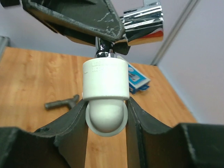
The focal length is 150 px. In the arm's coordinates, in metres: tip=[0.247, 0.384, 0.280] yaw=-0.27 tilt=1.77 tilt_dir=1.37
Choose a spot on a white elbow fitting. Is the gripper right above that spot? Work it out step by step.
White elbow fitting: at (106, 78)
Going straight down, the gripper lands at: (100, 101)
Error right in the image ≈ -0.007 m, ignoring height (the point only appears right of the landing spot because of the viewpoint)
Error up in the image ≈ -0.020 m, ignoring height (the point only appears above the landing spot because of the viewpoint)
Image right, in the arm's axes = (cos(yaw), sin(yaw)) = (cos(-0.27), sin(-0.27)) = (0.964, -0.267)
Image up, in the arm's axes = (-sin(yaw), cos(yaw)) = (0.267, 0.964)
Move = error right × image right + error up × image up = -0.007 × (0.964, -0.267) + (-0.020) × (0.267, 0.964) = (-0.012, -0.017) m
Goal = tip + move = (0.247, 0.384) + (-0.012, -0.017) = (0.235, 0.367) m
Distance to move = √((-0.012)² + (-0.017)²) = 0.021 m
Lined up (within 0.02 m)? 0.021 ≥ 0.02, so no
